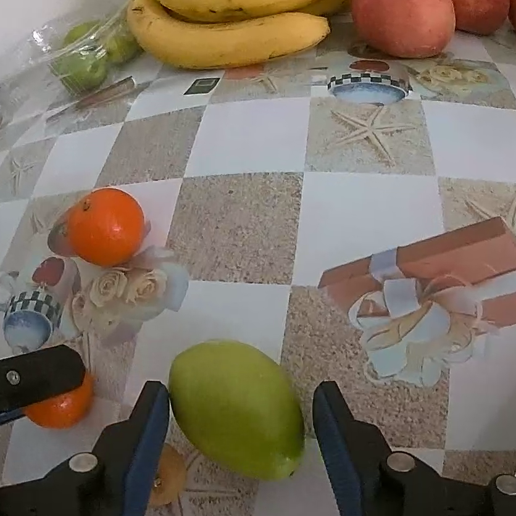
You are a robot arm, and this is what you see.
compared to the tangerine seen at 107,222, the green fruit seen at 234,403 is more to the right in this shot.
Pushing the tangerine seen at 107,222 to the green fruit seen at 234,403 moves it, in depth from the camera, closer
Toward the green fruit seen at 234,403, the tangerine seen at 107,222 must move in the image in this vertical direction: down.
